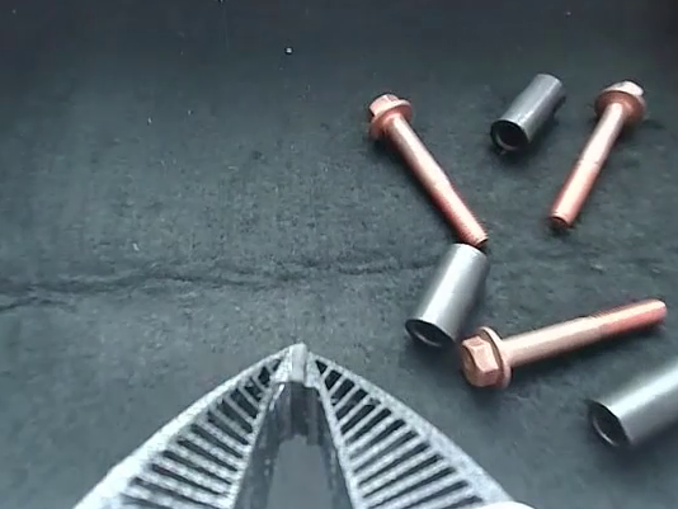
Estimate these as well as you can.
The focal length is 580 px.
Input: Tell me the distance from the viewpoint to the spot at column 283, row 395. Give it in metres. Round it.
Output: approx. 0.11 metres
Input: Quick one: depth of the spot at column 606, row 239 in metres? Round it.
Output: approx. 0.21 metres
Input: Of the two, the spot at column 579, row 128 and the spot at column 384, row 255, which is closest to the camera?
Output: the spot at column 384, row 255
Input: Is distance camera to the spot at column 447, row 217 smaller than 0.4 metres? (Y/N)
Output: Y
